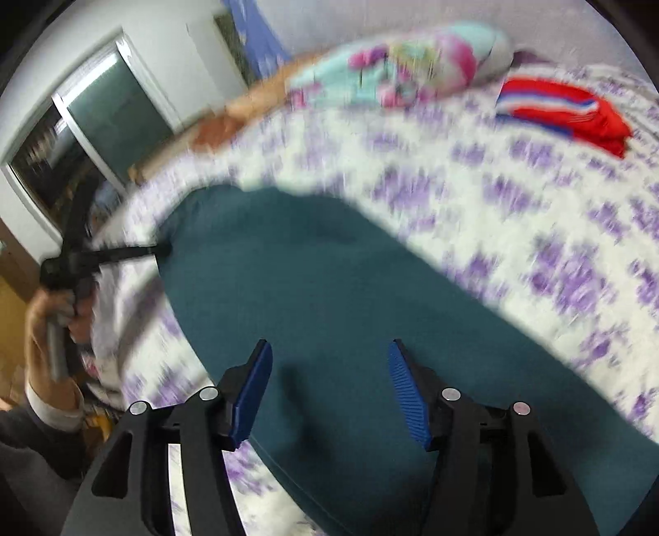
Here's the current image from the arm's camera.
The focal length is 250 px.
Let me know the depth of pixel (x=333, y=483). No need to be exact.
about 10 cm
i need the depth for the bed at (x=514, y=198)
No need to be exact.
about 16 cm
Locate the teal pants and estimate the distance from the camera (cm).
(x=329, y=297), 16 cm
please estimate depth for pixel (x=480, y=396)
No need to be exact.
about 10 cm
